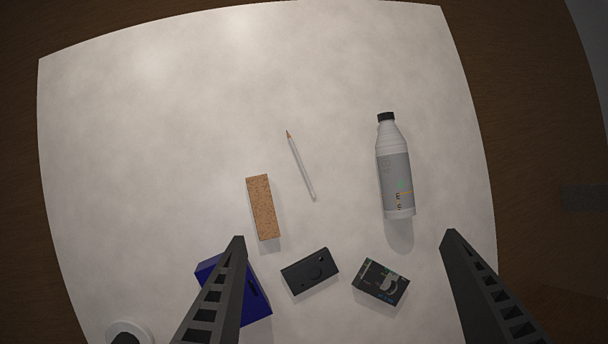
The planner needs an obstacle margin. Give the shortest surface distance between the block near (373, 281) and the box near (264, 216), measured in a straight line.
~0.157 m.

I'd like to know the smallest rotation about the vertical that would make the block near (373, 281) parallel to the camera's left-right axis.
~31 deg.

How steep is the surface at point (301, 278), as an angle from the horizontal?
~0 deg.

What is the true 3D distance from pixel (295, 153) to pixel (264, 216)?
~0.112 m.

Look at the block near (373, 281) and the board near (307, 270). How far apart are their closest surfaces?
~0.038 m.

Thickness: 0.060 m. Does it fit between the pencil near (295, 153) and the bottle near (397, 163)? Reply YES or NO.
YES.

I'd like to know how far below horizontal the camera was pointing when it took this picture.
~77 deg.

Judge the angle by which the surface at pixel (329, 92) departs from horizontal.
~0 deg.

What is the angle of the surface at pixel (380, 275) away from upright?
~90 deg.

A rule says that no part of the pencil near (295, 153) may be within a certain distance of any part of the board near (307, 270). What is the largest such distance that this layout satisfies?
~0.084 m.

